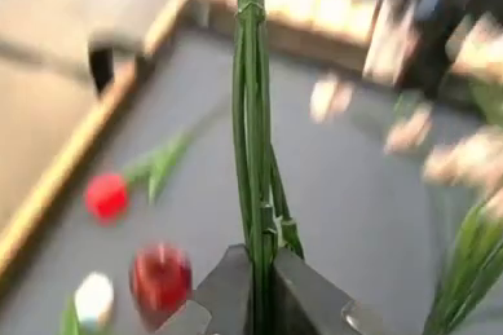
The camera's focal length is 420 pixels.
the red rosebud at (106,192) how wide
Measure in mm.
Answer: ~52 millimeters.
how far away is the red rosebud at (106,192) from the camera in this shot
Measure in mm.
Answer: ~473 millimeters.
